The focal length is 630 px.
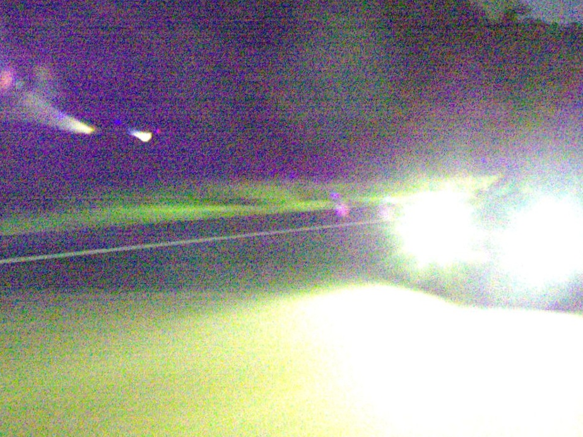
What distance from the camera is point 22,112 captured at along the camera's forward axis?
17.4m

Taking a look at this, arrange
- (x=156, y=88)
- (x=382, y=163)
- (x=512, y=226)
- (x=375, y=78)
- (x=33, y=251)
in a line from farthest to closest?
(x=375, y=78)
(x=382, y=163)
(x=156, y=88)
(x=33, y=251)
(x=512, y=226)

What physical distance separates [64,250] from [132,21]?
1596cm

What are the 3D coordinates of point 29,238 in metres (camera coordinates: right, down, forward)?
(-4.68, 0.36, 10.89)

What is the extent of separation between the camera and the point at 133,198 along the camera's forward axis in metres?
15.1

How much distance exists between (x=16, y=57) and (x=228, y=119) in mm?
8374

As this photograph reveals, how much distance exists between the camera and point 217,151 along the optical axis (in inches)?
842

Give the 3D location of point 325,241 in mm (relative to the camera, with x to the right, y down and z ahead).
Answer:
(589, 371, 11238)

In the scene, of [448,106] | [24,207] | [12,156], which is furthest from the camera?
[448,106]

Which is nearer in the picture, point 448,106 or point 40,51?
point 40,51

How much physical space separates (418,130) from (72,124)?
18894 mm

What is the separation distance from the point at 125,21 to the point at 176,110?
4.57m

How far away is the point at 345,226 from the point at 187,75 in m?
11.3

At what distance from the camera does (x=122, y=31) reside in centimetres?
2266

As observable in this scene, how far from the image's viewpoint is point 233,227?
12.9 metres

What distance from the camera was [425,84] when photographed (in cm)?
3496

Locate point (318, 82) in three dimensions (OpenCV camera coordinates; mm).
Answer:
(1310, -6259, 29794)

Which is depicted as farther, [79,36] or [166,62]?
[166,62]

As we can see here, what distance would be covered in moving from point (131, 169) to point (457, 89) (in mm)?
26887

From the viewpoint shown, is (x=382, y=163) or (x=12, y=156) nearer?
(x=12, y=156)

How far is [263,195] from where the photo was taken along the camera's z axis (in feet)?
59.4

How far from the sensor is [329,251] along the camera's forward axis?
1013 centimetres

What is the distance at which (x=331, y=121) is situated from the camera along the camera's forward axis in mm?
28098
